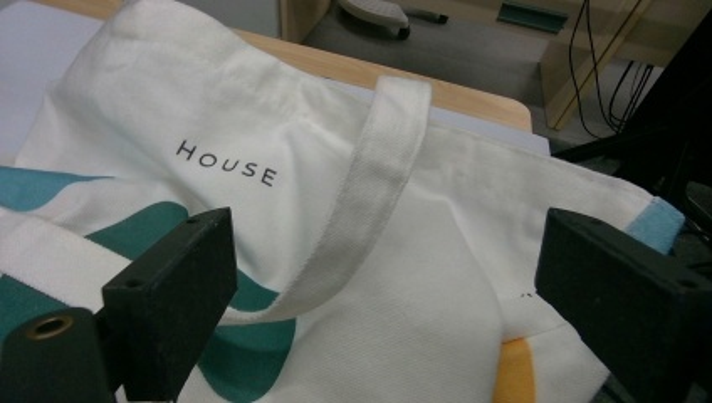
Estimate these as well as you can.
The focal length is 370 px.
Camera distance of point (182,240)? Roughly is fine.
8 cm
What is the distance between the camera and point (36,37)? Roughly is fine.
40 cm
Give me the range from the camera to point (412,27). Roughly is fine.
188 cm
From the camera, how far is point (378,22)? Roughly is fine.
175 cm
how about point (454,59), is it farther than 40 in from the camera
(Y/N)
Y
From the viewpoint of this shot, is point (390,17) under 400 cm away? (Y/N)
Y
